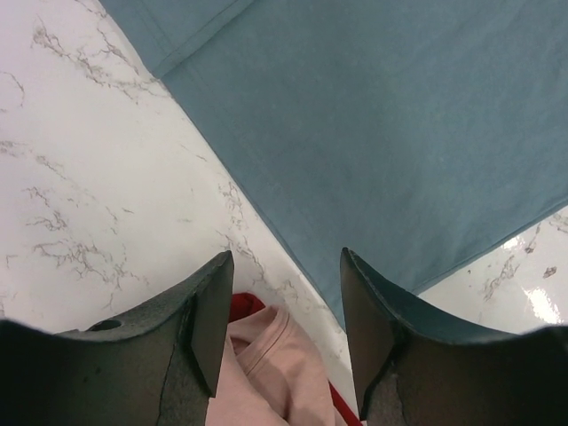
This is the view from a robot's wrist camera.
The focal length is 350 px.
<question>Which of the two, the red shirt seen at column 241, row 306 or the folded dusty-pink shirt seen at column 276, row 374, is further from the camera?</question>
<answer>The red shirt lies farther out.</answer>
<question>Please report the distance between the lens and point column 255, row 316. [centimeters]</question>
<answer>Maybe 24.9 cm.</answer>
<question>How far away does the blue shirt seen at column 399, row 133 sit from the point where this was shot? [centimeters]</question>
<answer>About 23.7 cm from the camera.</answer>
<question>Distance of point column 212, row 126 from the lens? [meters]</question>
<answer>I'd estimate 0.244 m.</answer>
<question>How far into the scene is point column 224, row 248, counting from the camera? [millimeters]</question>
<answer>Approximately 270 mm.</answer>
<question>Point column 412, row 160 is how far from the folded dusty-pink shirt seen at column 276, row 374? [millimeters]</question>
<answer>About 168 mm.</answer>
